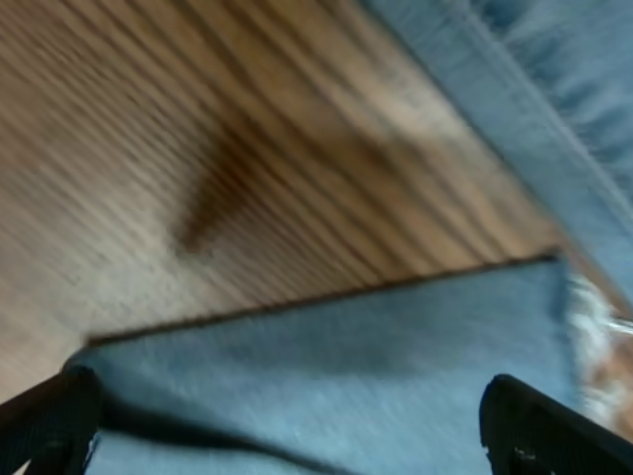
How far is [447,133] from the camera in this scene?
103 millimetres

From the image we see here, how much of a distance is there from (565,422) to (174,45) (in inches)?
4.13

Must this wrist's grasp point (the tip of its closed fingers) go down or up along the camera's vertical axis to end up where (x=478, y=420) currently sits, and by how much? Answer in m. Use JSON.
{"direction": "down", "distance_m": 0.026}

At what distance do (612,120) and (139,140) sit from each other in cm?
11.2

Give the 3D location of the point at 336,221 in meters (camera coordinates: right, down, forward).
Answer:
(0.005, -0.004, 0.112)

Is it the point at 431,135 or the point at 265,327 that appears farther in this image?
the point at 265,327

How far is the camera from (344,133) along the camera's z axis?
0.335ft

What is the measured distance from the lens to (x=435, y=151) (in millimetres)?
104

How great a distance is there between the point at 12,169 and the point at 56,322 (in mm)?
47

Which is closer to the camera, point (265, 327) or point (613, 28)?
point (613, 28)

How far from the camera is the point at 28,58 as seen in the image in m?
0.094

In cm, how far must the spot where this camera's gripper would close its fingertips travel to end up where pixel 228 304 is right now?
3.6

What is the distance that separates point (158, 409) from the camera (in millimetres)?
139

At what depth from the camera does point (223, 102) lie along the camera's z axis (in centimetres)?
9.9

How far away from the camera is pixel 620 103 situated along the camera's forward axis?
100 millimetres

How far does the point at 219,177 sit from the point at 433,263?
61 mm

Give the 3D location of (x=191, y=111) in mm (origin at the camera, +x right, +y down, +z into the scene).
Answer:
(-29, -30, 99)

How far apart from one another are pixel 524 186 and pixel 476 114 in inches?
0.89

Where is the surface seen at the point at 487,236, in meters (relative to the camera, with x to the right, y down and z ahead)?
(0.044, 0.000, 0.114)

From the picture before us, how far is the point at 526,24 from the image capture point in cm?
9.3

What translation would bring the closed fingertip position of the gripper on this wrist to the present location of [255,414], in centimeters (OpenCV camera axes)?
(-1.4, 2.5, 4.5)

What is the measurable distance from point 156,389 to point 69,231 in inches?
2.29

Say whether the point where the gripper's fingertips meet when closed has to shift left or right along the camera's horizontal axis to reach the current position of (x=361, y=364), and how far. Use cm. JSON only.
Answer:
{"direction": "right", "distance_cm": 2.0}

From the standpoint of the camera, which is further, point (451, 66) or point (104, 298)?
point (104, 298)

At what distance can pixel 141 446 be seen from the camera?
0.470ft
